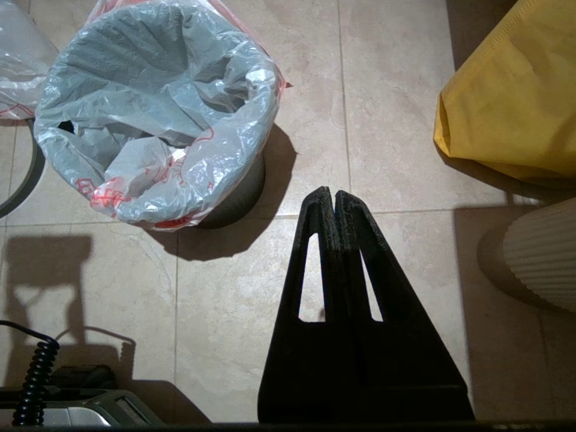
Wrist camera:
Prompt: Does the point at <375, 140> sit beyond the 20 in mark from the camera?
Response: Yes.

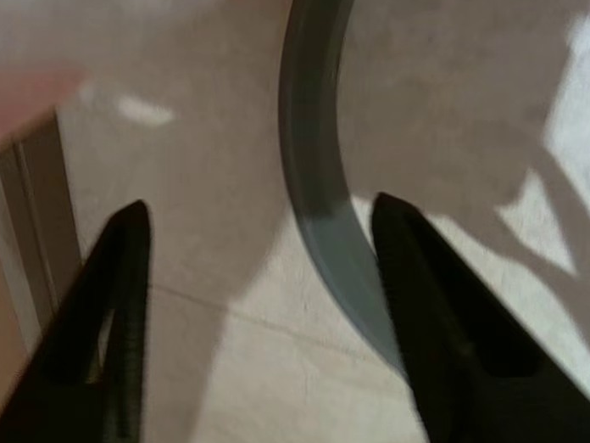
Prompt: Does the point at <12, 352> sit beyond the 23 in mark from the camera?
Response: No.

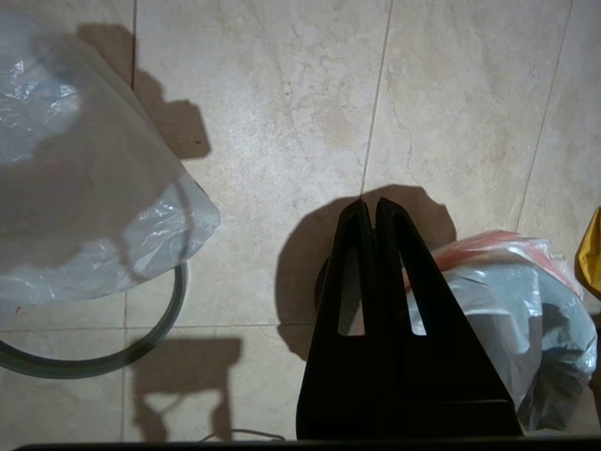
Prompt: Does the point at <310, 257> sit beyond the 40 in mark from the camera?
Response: No.

